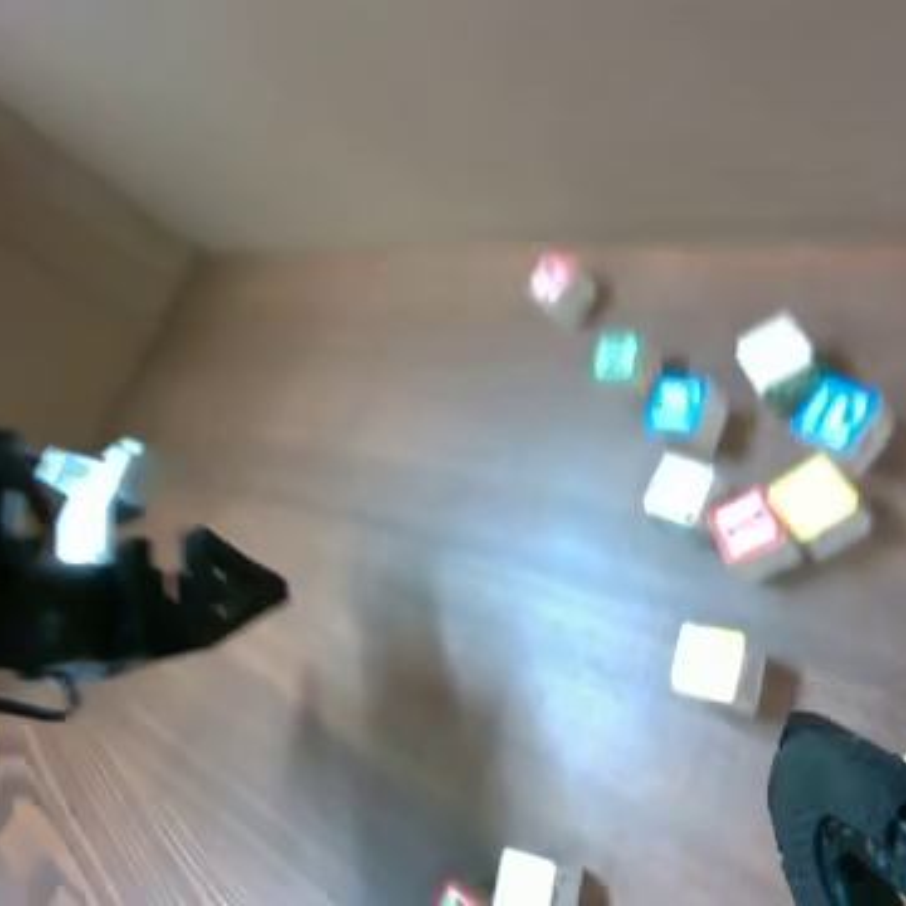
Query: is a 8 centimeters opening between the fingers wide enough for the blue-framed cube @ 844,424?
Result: Yes
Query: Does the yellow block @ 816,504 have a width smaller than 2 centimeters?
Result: No
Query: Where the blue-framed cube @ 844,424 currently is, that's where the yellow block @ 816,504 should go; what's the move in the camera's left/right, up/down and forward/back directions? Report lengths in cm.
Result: right by 1.7 / up by 3.8 / forward by 0.6
